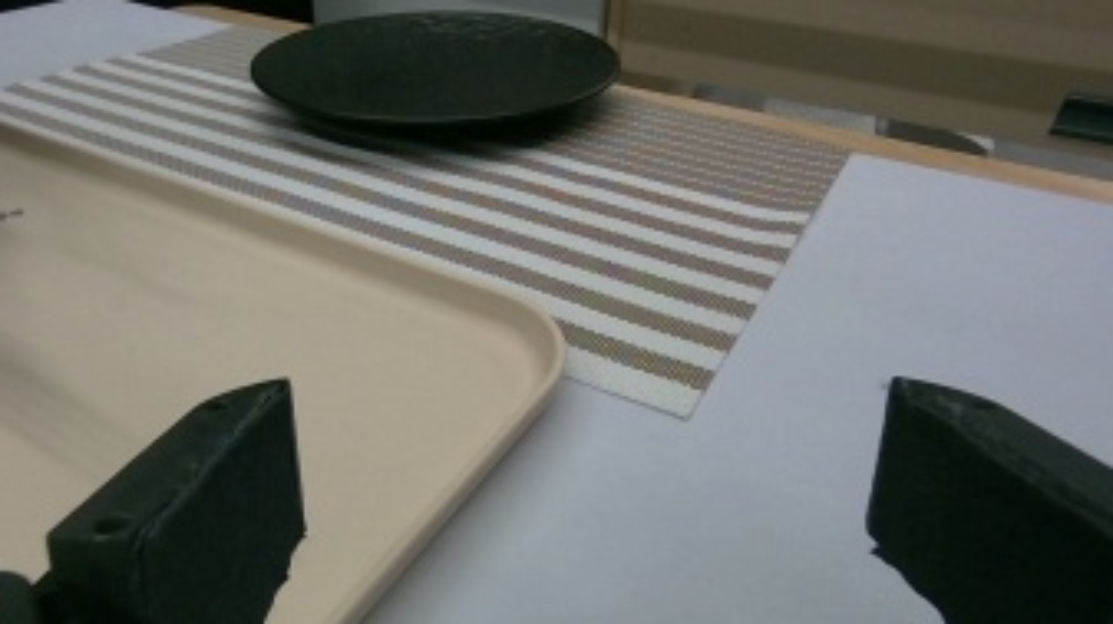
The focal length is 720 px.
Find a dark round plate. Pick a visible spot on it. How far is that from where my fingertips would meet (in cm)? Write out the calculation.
Where the fingertips would meet: at (580, 420), depth ≈ 11.2 cm
Dark round plate: at (424, 67), depth ≈ 43.5 cm
Forward = object depth - fingertip depth = 43.5 - 11.2 = 32.3 cm
Right of the fingertips ≈ -6.9 cm
Down from the fingertips ≈ -19.1 cm
Total distance = √(forward² + right² + down²) = √(32.3² + (-6.9)² + (-19.1)²) = 38.2 cm
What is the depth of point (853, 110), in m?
1.29
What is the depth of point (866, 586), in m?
0.17
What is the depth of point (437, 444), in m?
0.20
